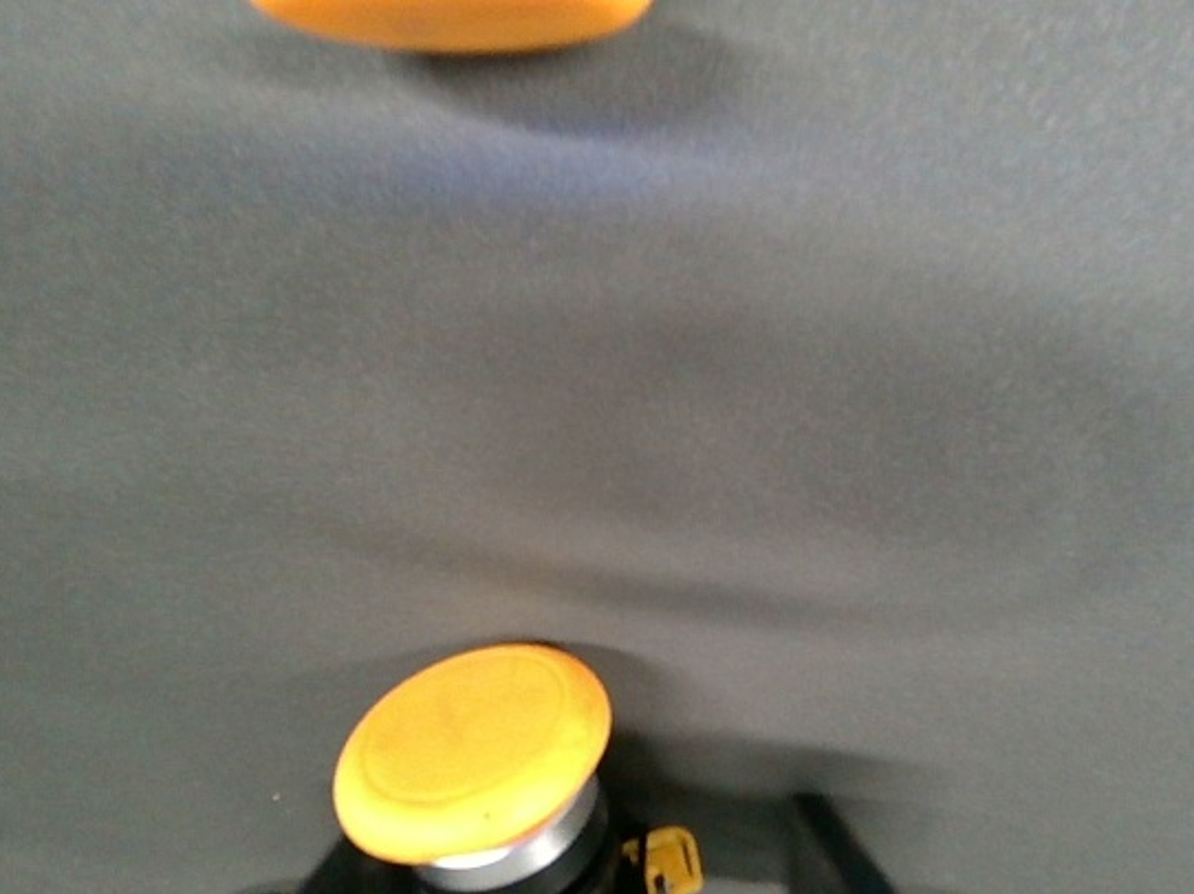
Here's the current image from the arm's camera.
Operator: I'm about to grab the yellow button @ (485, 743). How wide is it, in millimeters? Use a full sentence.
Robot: The yellow button @ (485, 743) is roughly 40 millimeters across.
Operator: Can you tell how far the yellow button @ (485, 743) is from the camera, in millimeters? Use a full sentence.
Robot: The yellow button @ (485, 743) appears at a camera distance of 121 millimeters.
